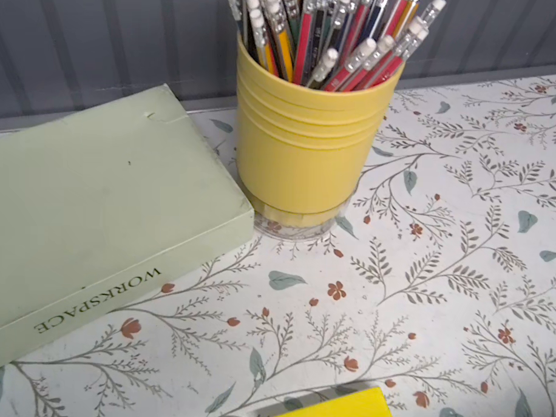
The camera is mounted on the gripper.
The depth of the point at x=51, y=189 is 329 millimeters.
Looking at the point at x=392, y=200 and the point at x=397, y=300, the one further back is the point at x=392, y=200.
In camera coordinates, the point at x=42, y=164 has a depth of 343 millimeters.
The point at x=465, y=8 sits 533 millimeters from the camera.
